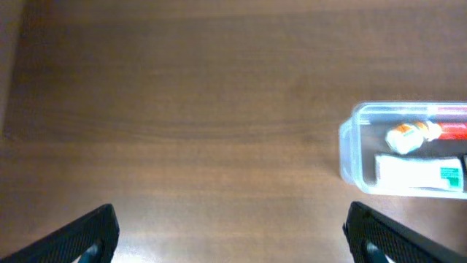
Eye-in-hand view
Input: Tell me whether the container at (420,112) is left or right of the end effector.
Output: right
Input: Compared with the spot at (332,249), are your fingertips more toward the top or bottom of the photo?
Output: top
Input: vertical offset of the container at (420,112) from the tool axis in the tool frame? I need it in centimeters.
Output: 6.5 down
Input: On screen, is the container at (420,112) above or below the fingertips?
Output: above
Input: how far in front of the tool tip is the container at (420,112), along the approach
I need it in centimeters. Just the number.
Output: 28.4
